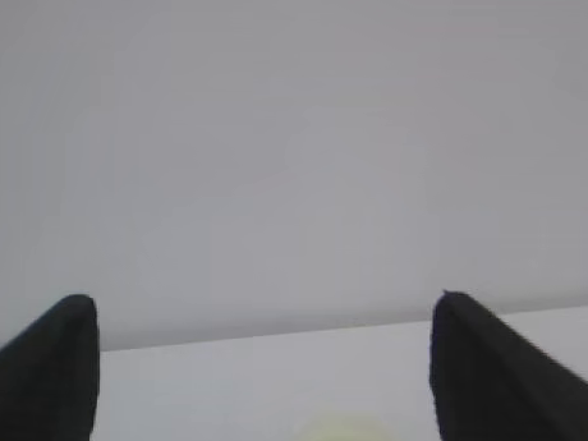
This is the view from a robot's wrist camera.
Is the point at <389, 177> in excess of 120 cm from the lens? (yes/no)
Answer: no
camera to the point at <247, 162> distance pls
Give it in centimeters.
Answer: Approximately 59 cm.
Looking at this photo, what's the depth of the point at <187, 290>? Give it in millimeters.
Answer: Estimated at 656 mm.
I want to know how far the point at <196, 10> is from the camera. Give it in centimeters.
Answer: It's about 52 cm away.
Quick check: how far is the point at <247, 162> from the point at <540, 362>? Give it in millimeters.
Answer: Estimated: 513 mm.
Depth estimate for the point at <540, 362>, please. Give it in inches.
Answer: About 4 in from the camera.
